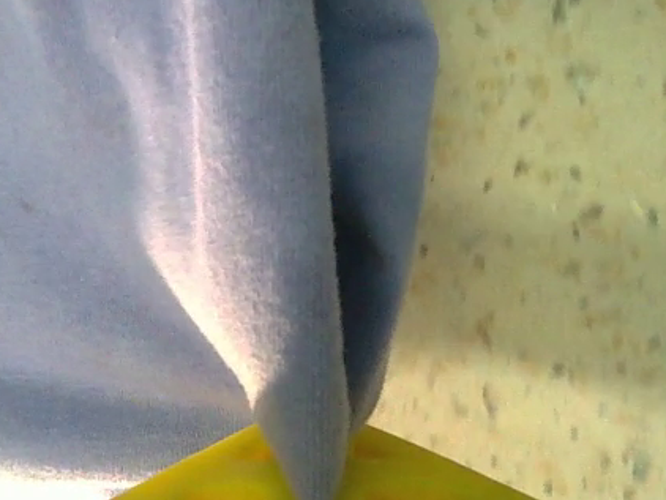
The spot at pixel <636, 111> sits 3.5 inches from the camera.
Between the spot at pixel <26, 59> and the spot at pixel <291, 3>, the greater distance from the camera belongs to the spot at pixel <26, 59>.
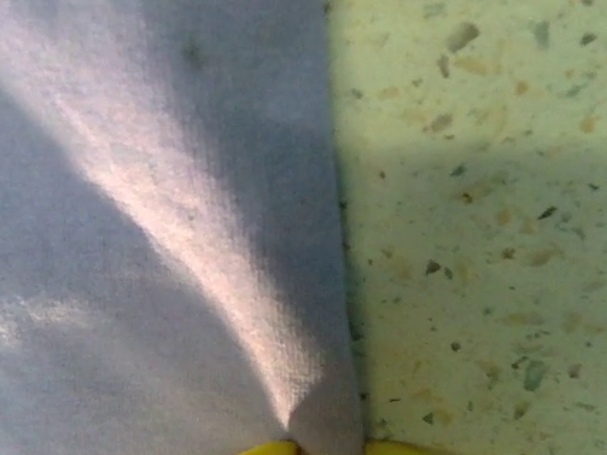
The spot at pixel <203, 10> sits 2.6 inches from the camera.
